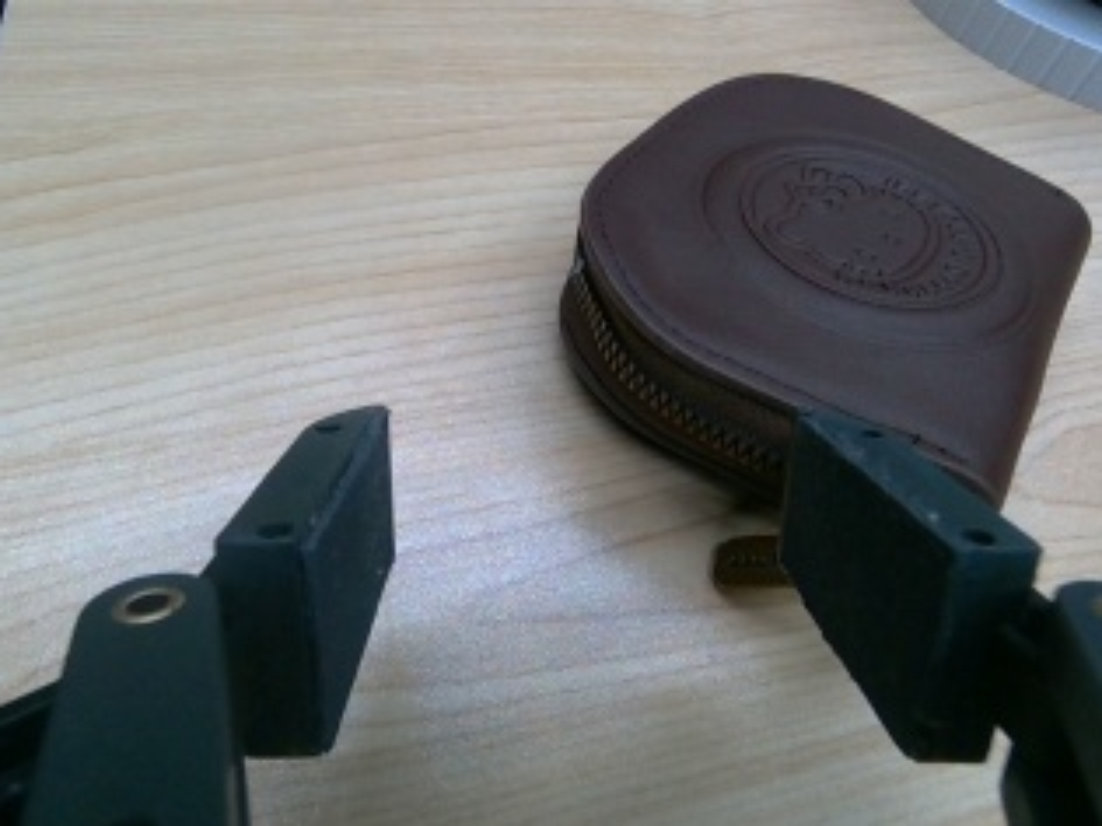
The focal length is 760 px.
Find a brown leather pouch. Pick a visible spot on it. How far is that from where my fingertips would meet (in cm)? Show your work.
Where the fingertips would meet: at (582, 471), depth ≈ 11.4 cm
Brown leather pouch: at (830, 260), depth ≈ 13.6 cm
Ahead = object depth - fingertip depth = 13.6 - 11.4 = 2.2 cm
Right of the fingertips ≈ 4.6 cm
Down from the fingertips ≈ -3.6 cm
Distance = sqrt(ahead^2 + right^2 + down^2) = sqrt(2.2^2 + 4.6^2 + (-3.6)^2) = 6.2 cm
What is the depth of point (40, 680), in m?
0.112
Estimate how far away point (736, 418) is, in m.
0.121
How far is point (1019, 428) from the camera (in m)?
0.123
